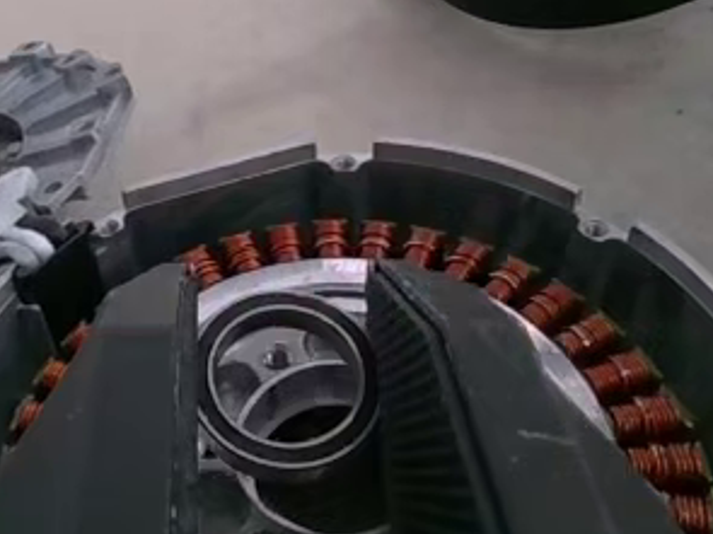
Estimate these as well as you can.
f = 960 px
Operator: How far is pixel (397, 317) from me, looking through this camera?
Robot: 9.5cm or so.
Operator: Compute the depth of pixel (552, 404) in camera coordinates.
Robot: 7.7cm, roughly.
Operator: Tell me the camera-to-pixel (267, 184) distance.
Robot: I'd say 12.2cm.
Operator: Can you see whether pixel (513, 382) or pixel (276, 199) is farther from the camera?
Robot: Pixel (276, 199) is further.
